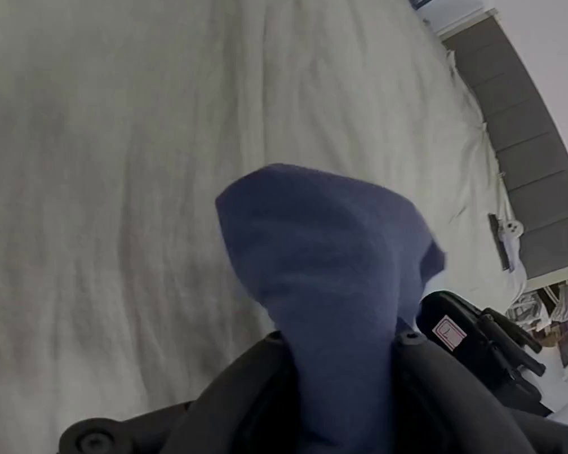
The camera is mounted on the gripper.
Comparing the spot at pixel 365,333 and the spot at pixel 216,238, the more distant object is the spot at pixel 216,238.
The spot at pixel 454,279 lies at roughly 392 millimetres from the camera.
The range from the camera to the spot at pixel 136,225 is 132 millimetres.
